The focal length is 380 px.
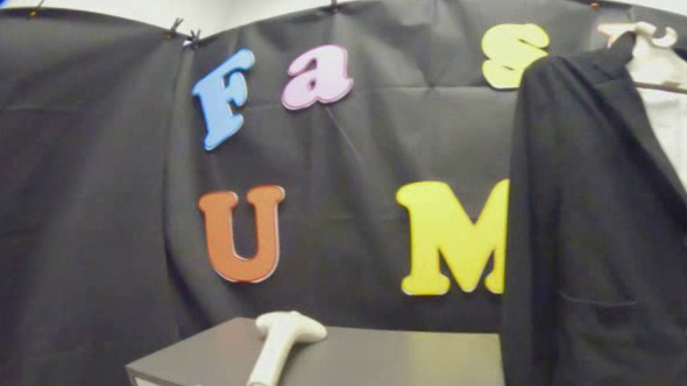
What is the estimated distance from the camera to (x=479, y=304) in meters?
0.826

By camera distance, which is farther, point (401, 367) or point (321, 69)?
point (321, 69)

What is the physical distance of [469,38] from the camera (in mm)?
959

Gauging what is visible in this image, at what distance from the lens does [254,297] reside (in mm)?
1114

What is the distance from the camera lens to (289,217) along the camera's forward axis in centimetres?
109.9

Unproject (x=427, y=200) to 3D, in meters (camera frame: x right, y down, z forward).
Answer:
(0.208, 0.021, 0.916)

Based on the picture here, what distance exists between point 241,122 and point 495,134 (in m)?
0.828

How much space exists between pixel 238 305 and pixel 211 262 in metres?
0.194

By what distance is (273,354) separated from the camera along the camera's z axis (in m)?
0.437

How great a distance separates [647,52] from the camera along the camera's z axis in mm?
377

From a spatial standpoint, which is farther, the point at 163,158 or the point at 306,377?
the point at 163,158

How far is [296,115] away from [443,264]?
68.6 centimetres

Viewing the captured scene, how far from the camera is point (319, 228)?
1047 millimetres

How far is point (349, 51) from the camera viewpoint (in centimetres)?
111.9

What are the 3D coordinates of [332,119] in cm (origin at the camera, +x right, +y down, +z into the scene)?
(-4.3, -25.0, 109.5)

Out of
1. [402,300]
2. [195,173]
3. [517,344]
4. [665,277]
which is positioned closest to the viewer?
[665,277]

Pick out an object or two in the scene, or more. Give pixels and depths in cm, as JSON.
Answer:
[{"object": "dark jacket", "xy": [649, 270], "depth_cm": 31.1}, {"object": "white shirt", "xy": [680, 129], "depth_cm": 32.9}]

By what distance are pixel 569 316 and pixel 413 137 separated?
0.704m
